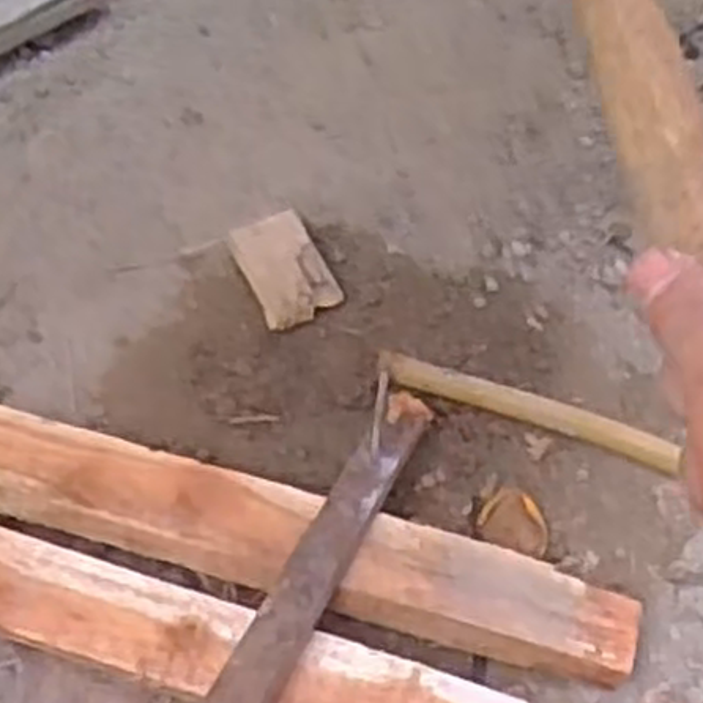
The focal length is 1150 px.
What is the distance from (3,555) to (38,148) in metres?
0.379

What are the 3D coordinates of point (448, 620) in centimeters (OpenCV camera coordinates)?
(5.7, 15.9, 68.4)

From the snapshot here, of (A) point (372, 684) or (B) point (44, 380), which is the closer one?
(A) point (372, 684)

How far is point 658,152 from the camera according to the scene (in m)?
0.341

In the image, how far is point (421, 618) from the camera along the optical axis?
68.2 centimetres

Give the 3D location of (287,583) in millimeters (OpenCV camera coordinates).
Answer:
(-36, 132, 653)

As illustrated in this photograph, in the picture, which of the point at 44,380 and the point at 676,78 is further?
the point at 44,380

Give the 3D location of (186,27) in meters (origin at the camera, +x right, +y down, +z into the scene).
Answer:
(-0.147, -0.288, 1.026)

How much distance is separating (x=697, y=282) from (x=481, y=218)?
23.82 inches

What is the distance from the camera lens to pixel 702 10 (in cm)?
110.0

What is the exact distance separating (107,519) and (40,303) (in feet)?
0.719

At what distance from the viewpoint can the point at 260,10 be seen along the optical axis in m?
1.051

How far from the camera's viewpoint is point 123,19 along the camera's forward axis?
3.367ft

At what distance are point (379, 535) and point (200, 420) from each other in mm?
159

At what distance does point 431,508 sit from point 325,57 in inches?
17.75

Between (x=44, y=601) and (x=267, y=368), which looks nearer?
(x=44, y=601)

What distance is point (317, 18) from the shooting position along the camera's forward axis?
3.455 ft

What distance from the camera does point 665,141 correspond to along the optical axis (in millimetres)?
339

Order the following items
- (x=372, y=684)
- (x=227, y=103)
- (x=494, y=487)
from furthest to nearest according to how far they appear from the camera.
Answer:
(x=227, y=103), (x=494, y=487), (x=372, y=684)

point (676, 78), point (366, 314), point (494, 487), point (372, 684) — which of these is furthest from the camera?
point (366, 314)

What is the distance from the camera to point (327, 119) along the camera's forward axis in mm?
977

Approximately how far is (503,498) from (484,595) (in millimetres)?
97

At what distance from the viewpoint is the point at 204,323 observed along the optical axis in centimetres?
84.1
